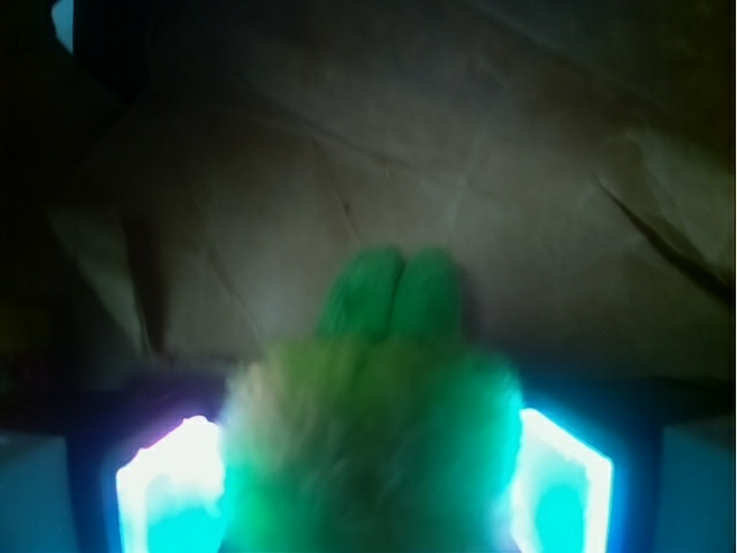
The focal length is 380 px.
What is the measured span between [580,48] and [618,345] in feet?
0.196

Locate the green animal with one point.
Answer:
(375, 438)

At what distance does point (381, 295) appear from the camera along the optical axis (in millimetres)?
75

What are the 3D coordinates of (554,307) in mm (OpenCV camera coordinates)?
(45, 6, 81)

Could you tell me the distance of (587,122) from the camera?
7.7 cm

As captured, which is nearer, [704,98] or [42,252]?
[704,98]

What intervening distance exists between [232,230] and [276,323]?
0.074 feet

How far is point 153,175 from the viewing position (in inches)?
3.31

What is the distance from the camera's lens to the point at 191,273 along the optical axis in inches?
3.24

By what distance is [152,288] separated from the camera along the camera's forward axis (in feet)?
0.267

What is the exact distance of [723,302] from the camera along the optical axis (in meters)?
0.077

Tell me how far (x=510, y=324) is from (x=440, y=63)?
5.7cm

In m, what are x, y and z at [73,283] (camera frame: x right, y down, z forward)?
(-0.063, 0.001, 0.083)

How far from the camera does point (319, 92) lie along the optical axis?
8.2cm

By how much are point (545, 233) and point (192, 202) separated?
0.080m

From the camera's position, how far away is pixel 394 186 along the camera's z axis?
0.087m
